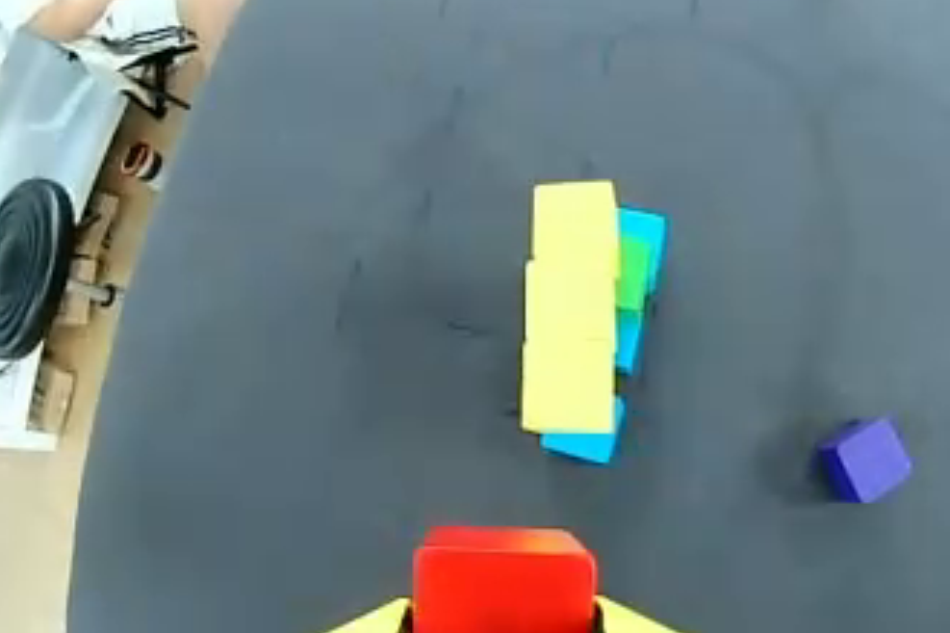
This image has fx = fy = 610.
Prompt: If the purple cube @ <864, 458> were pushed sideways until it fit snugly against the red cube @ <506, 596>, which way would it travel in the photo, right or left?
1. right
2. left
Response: 2. left

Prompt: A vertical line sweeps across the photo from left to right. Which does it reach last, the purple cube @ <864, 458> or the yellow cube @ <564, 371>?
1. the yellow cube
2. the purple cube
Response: 2. the purple cube

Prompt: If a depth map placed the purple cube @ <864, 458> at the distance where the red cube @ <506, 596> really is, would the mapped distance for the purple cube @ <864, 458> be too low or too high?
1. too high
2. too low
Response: 2. too low

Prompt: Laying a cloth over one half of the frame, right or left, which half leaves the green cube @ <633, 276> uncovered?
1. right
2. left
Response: 2. left

